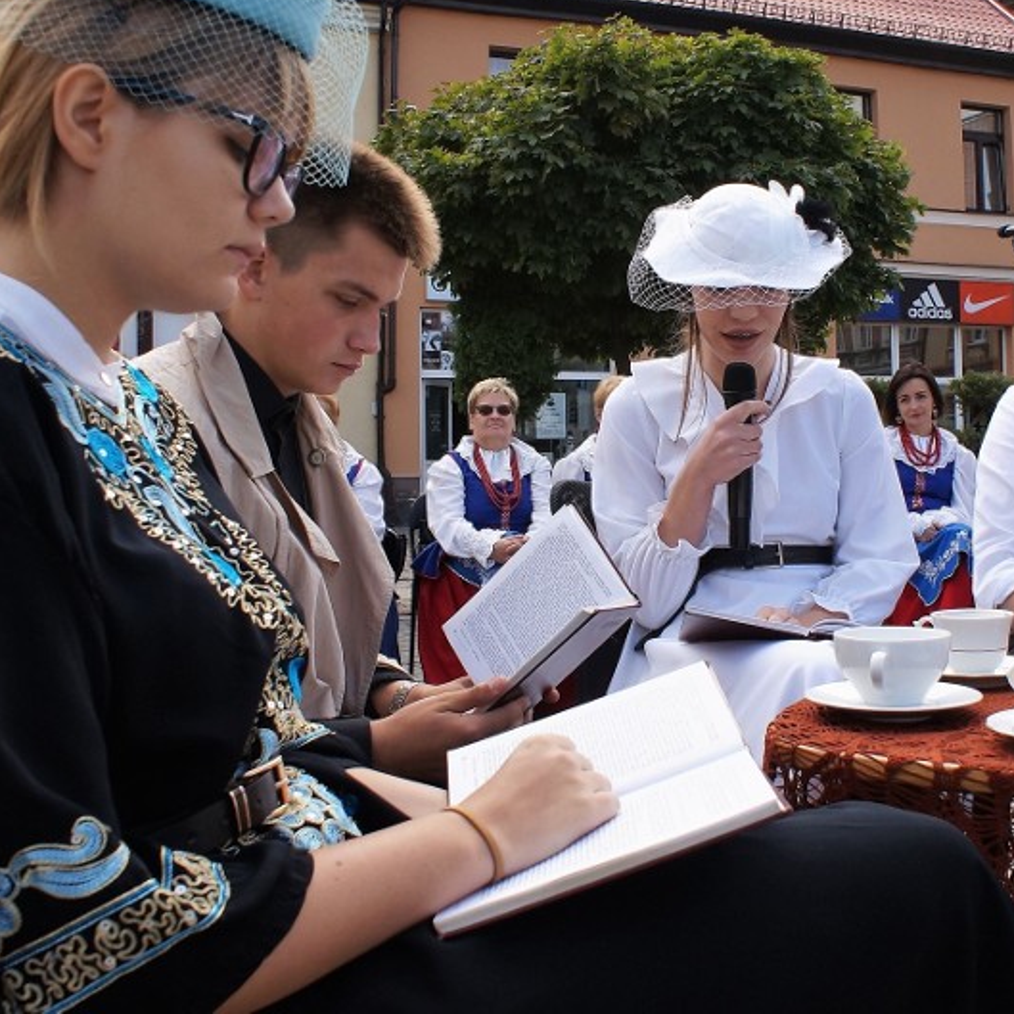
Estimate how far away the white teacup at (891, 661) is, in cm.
191.8
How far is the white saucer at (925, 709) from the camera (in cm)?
194.6
